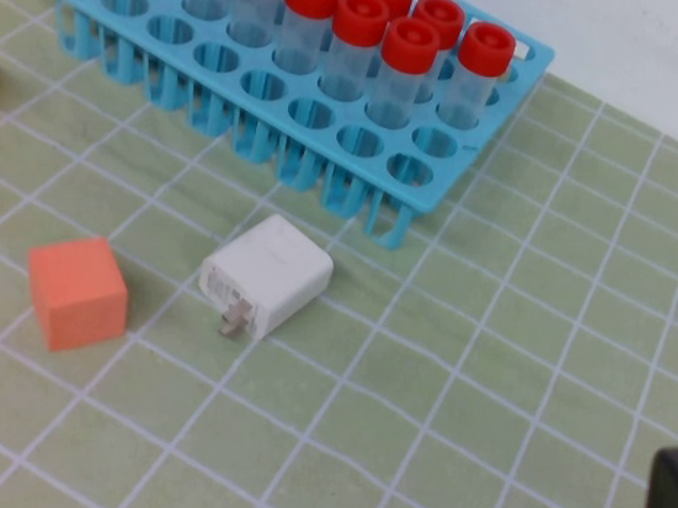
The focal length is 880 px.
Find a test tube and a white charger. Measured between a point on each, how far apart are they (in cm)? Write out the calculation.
Test tube: at (488, 45), depth ≈ 47.0 cm
White charger: at (271, 271), depth ≈ 43.5 cm
Offset in the image plane ≈ 16.5 cm
Depth offset = 47.0 - 43.5 = 3.5 cm
Total distance = √(offset in the image plane² + depth offset²) = √(16.5² + 3.5²) = 16.9 cm
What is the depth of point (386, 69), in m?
0.47
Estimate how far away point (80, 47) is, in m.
0.53
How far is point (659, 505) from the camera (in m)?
0.11
